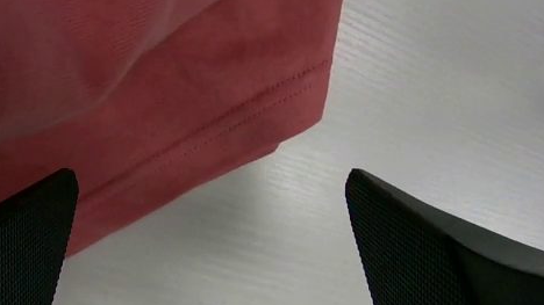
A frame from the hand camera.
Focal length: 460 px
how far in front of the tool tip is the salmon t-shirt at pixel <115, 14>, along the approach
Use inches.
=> 1.7in
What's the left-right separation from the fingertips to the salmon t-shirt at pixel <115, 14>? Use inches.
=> left 1.2in
